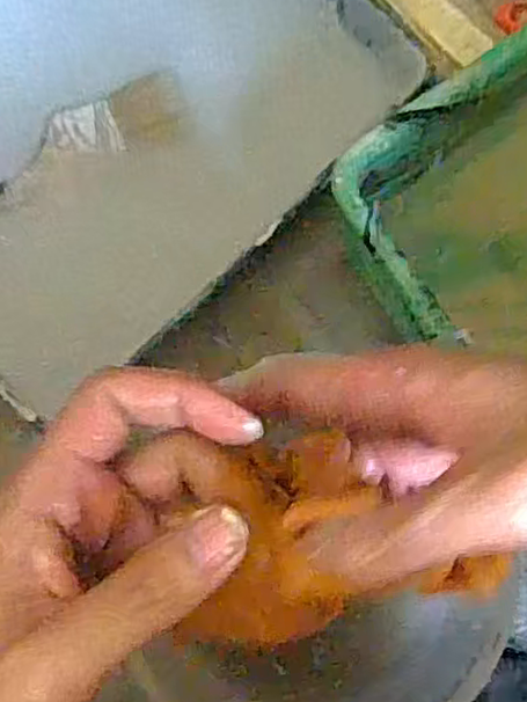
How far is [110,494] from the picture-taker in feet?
0.78

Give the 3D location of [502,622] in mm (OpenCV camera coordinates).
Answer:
(126, 144, 380)

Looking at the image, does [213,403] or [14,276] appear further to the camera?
[14,276]

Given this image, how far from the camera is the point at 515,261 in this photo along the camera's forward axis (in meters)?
0.59

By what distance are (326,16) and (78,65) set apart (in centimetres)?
18.1

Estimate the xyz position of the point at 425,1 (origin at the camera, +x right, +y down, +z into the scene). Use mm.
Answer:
(110, -229, 553)

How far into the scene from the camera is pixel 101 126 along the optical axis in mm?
569

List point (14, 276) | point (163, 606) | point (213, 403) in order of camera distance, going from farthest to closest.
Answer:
1. point (14, 276)
2. point (213, 403)
3. point (163, 606)

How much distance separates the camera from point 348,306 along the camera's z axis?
51.0cm

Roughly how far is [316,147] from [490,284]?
16.3 cm

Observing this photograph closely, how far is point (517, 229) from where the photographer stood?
1.925 ft

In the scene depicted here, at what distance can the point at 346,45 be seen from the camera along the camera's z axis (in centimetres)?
57.4

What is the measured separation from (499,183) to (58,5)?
0.34 m

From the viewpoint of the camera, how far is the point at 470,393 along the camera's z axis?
22.5cm

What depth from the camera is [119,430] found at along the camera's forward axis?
0.778ft

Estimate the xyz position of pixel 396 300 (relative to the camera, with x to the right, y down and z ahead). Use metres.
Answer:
(0.079, -0.027, 0.457)

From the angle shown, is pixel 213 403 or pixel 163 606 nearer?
pixel 163 606

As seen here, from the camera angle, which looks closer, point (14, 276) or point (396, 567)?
point (396, 567)

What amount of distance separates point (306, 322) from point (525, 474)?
326mm

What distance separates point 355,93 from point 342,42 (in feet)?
0.11

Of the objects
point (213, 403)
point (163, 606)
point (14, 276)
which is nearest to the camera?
point (163, 606)

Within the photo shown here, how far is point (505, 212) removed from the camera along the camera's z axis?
23.12 inches
